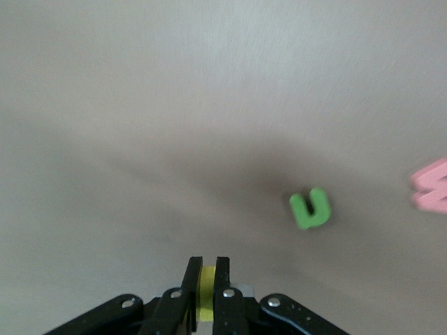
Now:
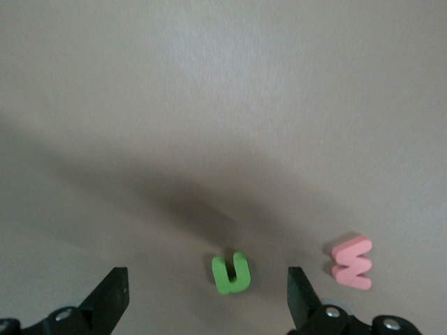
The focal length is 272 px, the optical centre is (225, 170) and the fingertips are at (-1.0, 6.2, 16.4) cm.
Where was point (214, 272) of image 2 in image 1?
[294, 209]
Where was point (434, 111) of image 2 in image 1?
out of view
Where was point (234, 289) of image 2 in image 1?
[315, 223]
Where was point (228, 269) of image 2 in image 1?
[307, 205]
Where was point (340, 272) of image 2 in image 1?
[423, 197]
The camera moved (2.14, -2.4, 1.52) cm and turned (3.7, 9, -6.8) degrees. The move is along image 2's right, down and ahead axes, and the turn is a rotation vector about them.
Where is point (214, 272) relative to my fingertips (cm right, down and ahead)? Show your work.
Same point in image 1: (294, 209)
Lens distortion: small
Corrected for the turn = (294, 209) rotated by (-3.7, -9, 6.8) degrees = (245, 231)
Shift in y = 231 − 272 = -41 px
Pixels from centre = 231 − 170 = 61 px
Depth = (focal length × move down − pixels from centre × move ahead) / shift = (272 × (-2.4) − 61 × 1.52) / (-41) = (-652.8 − 92.72) / (-41) = -745.52 / (-41) = 18.2 cm
Right of the camera = (x − centre x) × depth / focal length = (214 − 225) × 18.2 / 272 = -0.7 cm
Down from the camera = (y − centre y) × depth / focal length = (272 − 170) × 18.2 / 272 = 6.8 cm
From the fingertips = (right, down, depth) − fingertips = (-0.7, 6.8, 18.2) − (-1.0, 6.2, 16.4) = (0.3, 0.6, 1.8) cm
Between the fingers? no
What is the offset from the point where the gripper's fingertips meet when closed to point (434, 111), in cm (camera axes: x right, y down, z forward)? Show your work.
Same point in image 1: out of view, so can't triangulate
Depth ≈ 16.5 cm
Right of the camera = (x − centre x) × depth / focal length = (434 − 225) × 16.5 / 272 = 12.7 cm
Down from the camera = (y − centre y) × depth / focal length = (111 − 170) × 16.5 / 272 = -3.6 cm
From the fingertips = (right, down, depth) − fingertips = (12.7, -3.6, 16.5) − (-1.0, 6.2, 16.4) = (13.7, -9.8, 0.1) cm
Between the fingers? no
